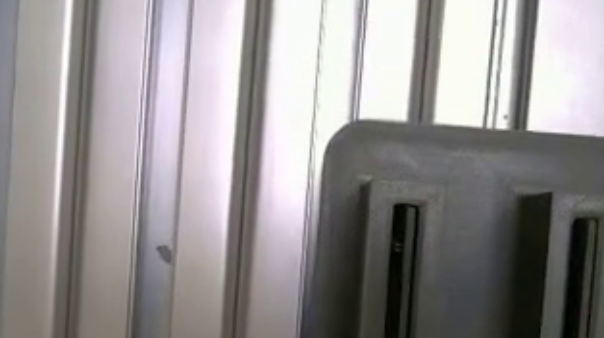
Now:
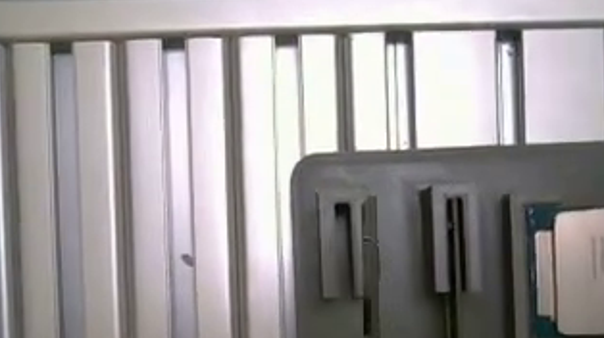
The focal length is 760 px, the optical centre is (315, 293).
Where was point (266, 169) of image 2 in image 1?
[297, 132]
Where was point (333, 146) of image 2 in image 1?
[401, 112]
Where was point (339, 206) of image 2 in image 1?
[401, 208]
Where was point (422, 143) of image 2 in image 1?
[534, 122]
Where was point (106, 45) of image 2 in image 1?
out of view
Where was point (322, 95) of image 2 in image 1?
[392, 29]
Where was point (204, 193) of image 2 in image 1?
[199, 156]
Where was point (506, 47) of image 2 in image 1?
out of view
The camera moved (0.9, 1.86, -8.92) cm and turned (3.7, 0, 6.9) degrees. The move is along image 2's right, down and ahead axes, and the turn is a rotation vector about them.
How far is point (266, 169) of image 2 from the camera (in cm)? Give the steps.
Match in image 1: (297, 132)
Lens distortion: small
Corrected for the turn = (297, 132) rotated by (-3.7, 0, -6.9) degrees = (281, 186)
Shift in y = 186 - 169 = 17 px
Pixels from centre = 186 - 293 = -107 px
Depth = (focal length * move down - pixels from centre * move ahead) / shift = (760 * 1.86 - (-107) * (-8.92)) / 17 = (1413.6 - 954.44) / 17 = 459.16 / 17 = 27.0 cm
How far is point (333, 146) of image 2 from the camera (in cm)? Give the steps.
Match in image 1: (401, 112)
Lens distortion: small
Corrected for the turn = (401, 112) rotated by (-3.7, 0, -6.9) degrees = (381, 154)
Shift in x = 381 - 333 = 48 px
Pixels from centre = 381 - 315 = 66 px
Depth = (focal length * move right - pixels from centre * move ahead) / shift = (760 * 0.9 - 66 * (-8.92)) / 48 = (684 - (-588.72)) / 48 = 1272.72 / 48 = 26.5 cm
